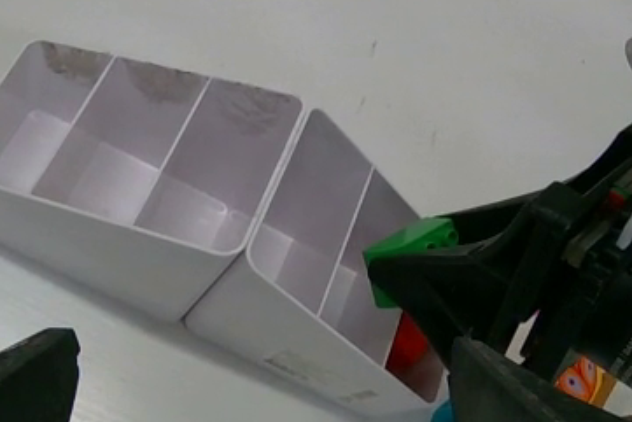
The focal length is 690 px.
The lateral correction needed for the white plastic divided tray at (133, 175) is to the left.
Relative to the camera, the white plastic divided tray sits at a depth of 433 millimetres.
